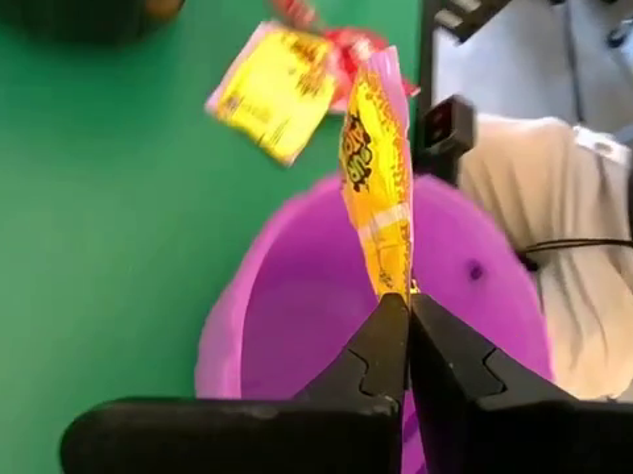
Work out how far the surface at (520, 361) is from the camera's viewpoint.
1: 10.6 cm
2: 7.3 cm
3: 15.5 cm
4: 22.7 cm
4
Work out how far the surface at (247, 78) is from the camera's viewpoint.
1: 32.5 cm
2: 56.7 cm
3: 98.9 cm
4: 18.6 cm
1
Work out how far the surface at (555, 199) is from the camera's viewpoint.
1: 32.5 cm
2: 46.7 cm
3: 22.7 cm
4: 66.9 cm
4
